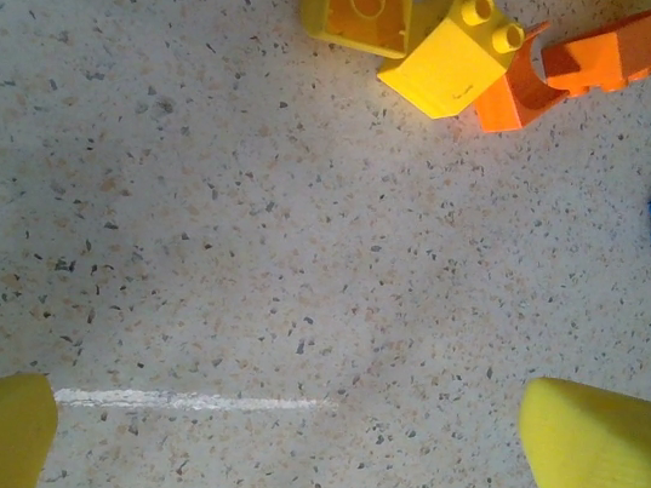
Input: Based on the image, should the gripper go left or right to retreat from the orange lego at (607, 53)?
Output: Left.
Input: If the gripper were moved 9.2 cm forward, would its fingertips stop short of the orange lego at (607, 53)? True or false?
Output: True.
